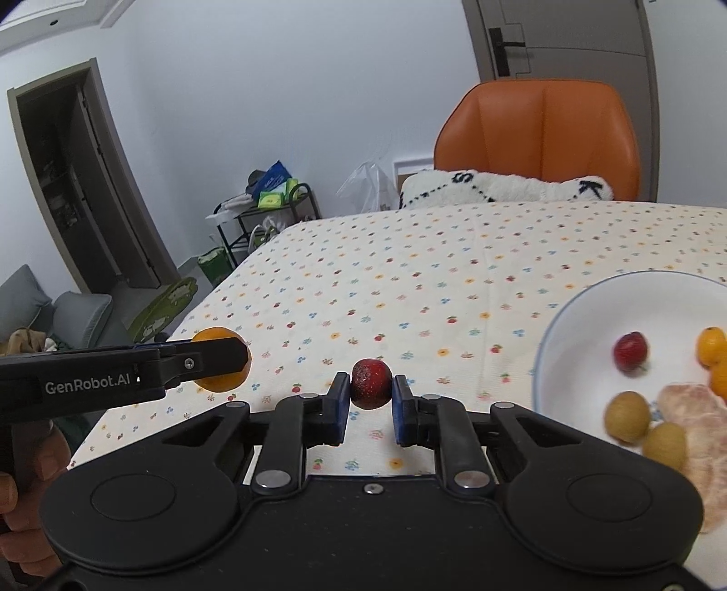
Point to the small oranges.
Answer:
(711,348)

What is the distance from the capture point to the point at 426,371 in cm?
22.2

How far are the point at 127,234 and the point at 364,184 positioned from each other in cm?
212.9

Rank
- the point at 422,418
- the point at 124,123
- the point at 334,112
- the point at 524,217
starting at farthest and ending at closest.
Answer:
the point at 124,123 > the point at 334,112 > the point at 524,217 > the point at 422,418

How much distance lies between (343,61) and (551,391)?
69.15 inches

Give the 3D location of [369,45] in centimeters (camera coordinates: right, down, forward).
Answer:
(-2.6, -122.3, 129.6)

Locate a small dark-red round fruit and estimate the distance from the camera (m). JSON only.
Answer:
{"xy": [371, 383], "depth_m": 0.133}

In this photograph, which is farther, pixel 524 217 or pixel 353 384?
pixel 524 217

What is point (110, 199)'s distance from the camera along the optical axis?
2.04 m

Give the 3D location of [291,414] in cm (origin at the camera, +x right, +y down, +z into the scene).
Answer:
(-2.2, 3.1, 8.7)

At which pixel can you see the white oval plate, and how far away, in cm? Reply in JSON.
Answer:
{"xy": [573, 318], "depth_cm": 17.7}

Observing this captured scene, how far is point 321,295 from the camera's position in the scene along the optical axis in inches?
13.20

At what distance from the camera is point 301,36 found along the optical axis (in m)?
1.33

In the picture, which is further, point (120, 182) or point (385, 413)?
point (120, 182)

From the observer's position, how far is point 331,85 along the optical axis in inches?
58.04

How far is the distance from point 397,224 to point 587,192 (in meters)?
0.38

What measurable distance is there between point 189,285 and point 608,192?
2.61 metres

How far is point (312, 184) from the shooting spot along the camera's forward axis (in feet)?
6.12

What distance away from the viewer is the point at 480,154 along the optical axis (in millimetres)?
710

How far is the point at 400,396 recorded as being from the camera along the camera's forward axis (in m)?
0.11
